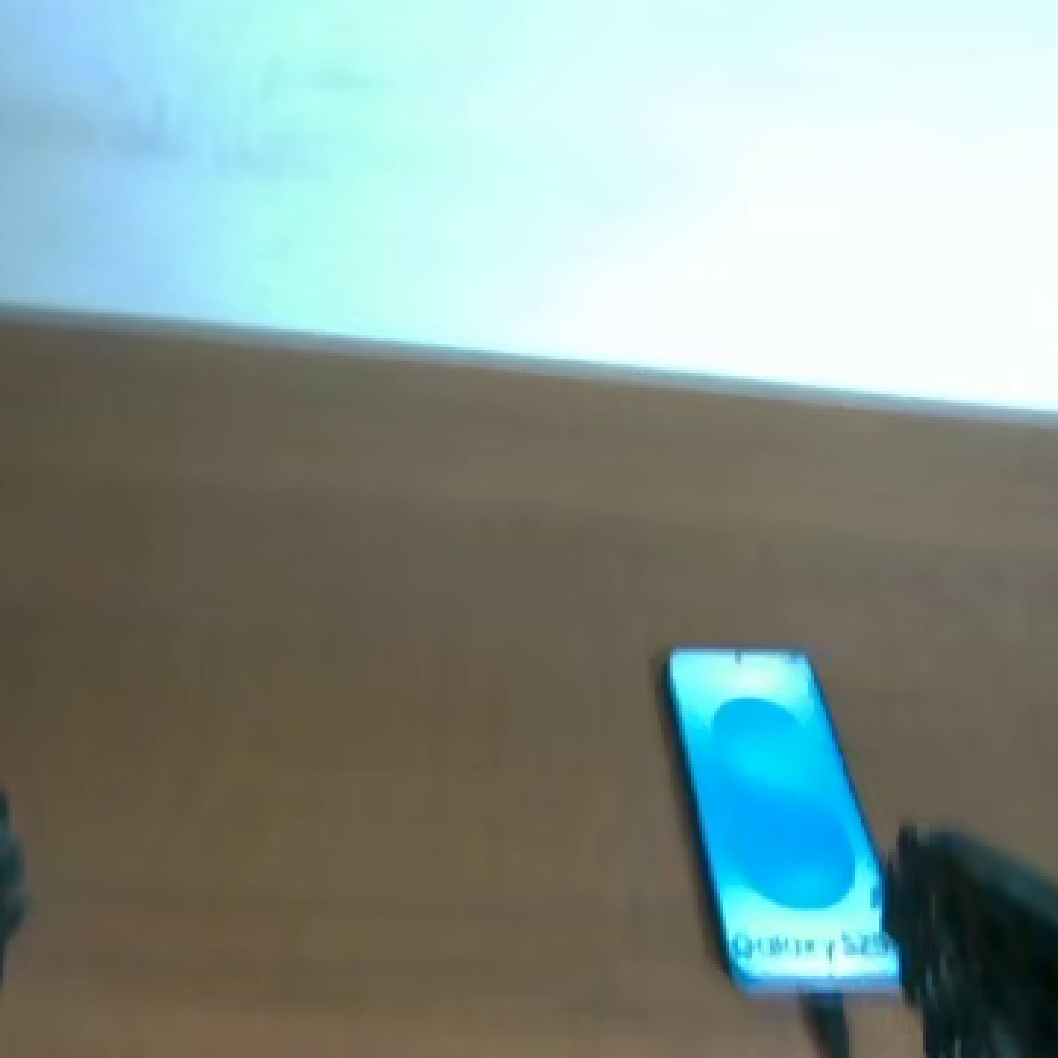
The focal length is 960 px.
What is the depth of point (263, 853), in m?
0.384
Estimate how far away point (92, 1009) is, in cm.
33.7
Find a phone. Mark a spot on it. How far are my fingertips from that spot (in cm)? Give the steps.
Where the fingertips would meet: pixel (460, 867), depth ≈ 9.5 cm
Phone: pixel (792, 856), depth ≈ 39.7 cm
Forward = object depth - fingertip depth = 39.7 - 9.5 = 30.2 cm
Right of the fingertips ≈ 13.6 cm
Down from the fingertips ≈ 10.3 cm
Total distance = √(forward² + right² + down²) = √(30.2² + 13.6² + 10.3²) = 34.7 cm
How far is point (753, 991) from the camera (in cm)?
36.5
